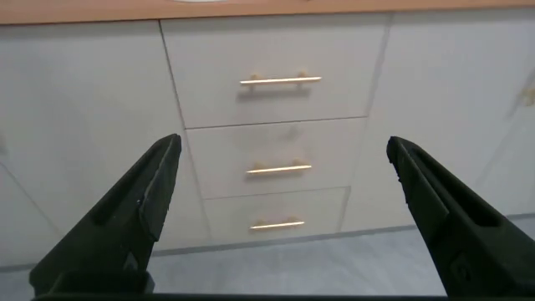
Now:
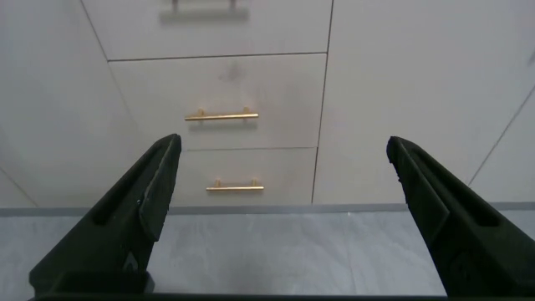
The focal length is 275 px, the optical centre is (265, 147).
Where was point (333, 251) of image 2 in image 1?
[364, 272]
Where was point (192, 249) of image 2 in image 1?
[241, 284]
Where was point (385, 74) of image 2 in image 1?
[407, 130]
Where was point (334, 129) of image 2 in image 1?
[365, 171]
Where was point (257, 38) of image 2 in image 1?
[318, 109]
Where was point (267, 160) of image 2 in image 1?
[307, 199]
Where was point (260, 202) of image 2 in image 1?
[294, 235]
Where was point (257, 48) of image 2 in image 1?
[316, 116]
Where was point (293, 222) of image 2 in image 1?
[325, 250]
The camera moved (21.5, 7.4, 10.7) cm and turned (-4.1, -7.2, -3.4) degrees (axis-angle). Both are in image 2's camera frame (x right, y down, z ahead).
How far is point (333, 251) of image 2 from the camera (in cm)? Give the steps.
In image 1: (364, 272)
Lens distortion: small
Corrected for the turn = (364, 272) rotated by (4.1, 7.2, 3.4) degrees = (394, 262)
Shift in x = 394 - 333 = 61 px
Pixels from centre = 394 - 265 = 129 px
Depth = (focal length · move right - pixels from centre · move ahead) / shift = (275 · 21.5 - 129 · 10.7) / 61 = (5912.5 - 1380.3) / 61 = 4532.2 / 61 = 74.3 cm
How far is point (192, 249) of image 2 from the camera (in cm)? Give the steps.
In image 1: (241, 284)
Lens distortion: small
Corrected for the turn = (241, 284) rotated by (4.1, 7.2, 3.4) degrees = (269, 259)
Shift in x = 269 - 192 = 77 px
Pixels from centre = 269 - 265 = 4 px
Depth = (focal length · move right - pixels from centre · move ahead) / shift = (275 · 21.5 - 4 · 10.7) / 77 = (5912.5 - 42.8) / 77 = 5869.7 / 77 = 76.2 cm
